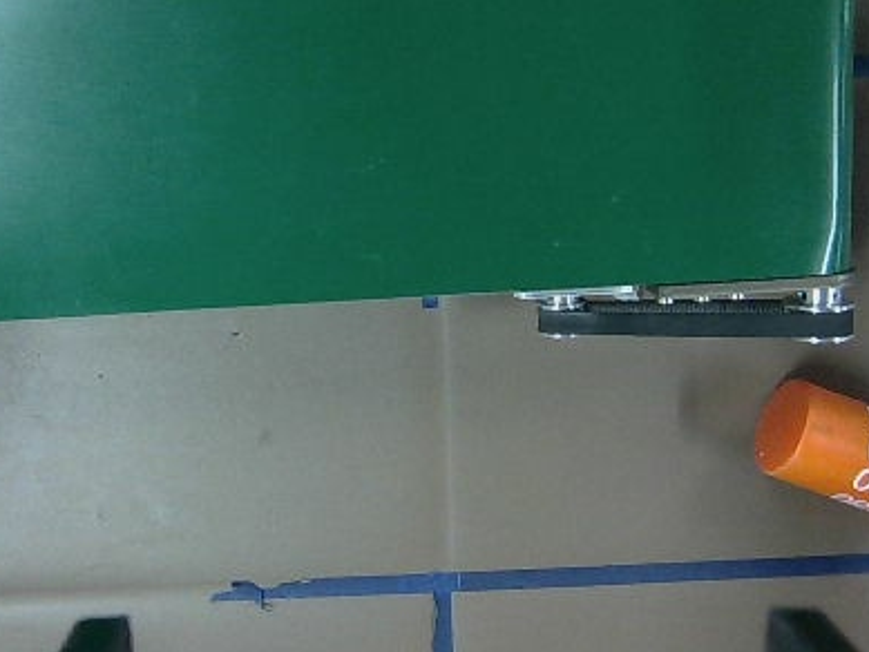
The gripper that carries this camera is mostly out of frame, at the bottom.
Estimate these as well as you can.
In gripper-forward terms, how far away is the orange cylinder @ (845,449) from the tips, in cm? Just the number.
29.2
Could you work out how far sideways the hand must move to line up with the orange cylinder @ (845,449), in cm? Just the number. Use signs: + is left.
-19.9
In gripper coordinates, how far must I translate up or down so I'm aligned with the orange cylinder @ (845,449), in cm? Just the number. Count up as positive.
-5.3
